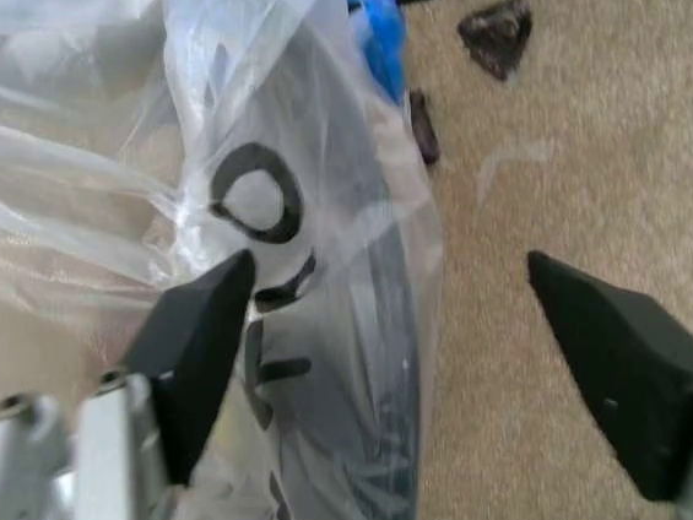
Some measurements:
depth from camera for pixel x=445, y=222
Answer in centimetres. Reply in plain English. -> I'd say 35.9 cm.
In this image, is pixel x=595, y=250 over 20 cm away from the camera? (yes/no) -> Yes.
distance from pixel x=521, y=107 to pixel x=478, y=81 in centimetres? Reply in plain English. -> They're about 4.3 cm apart.
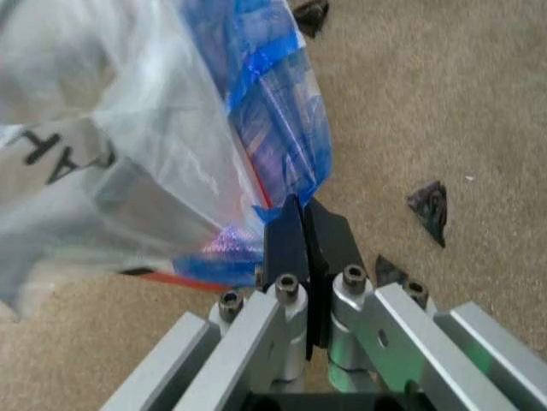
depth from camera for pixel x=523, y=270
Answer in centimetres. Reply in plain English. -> I'd say 29.3 cm.
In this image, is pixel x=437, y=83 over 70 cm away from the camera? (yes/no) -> No.
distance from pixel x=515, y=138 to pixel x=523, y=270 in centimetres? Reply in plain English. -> They're about 12.2 cm apart.
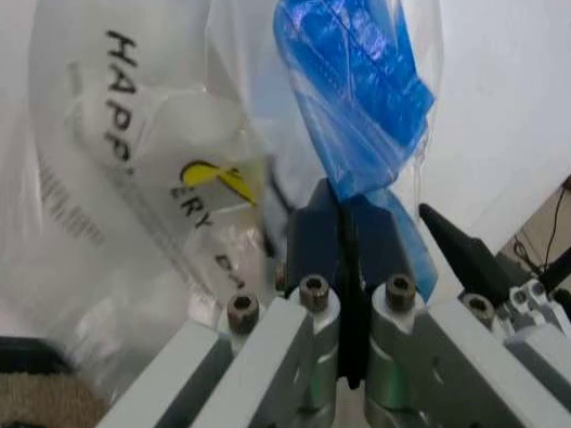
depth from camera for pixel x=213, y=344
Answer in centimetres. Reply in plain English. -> I'd say 7.7 cm.
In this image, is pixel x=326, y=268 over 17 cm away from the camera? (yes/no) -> No.
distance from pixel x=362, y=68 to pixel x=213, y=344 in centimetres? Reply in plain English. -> They're about 8.0 cm apart.
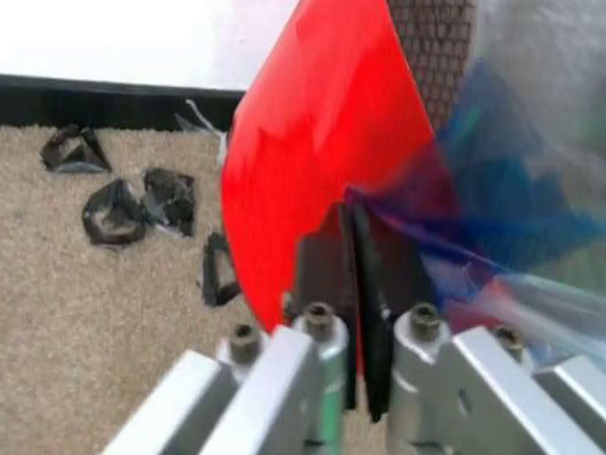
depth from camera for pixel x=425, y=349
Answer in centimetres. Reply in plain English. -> I'd say 8.3 cm.
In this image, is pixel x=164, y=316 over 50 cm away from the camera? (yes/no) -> No.
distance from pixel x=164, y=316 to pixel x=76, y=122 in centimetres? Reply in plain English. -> They're about 20.1 cm apart.
